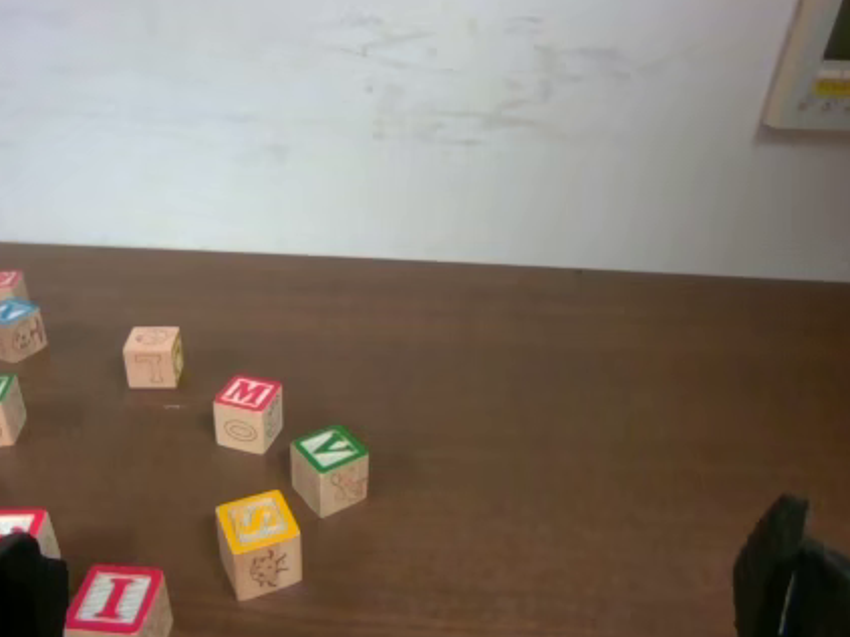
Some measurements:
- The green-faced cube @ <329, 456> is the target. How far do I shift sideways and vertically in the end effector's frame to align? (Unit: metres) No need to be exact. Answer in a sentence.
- The in-plane displacement from the gripper axis to the green-faced cube @ <329, 456> amounts to 0.02m to the left and 0.12m down.
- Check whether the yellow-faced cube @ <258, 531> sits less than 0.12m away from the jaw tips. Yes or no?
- No
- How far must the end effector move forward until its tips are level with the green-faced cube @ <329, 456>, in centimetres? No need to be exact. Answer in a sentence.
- The forward offset of the green-faced cube @ <329, 456> from the gripper's fingertips along the gripper's pointing direction is 20cm.
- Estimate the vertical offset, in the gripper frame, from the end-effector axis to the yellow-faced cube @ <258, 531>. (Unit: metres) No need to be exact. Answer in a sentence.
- The gripper's vertical error to the yellow-faced cube @ <258, 531>, expressed in its own frame, is 0.12m down.
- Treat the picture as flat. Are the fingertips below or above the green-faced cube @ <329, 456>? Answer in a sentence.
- In the picture, the fingertips are below the green-faced cube @ <329, 456>.
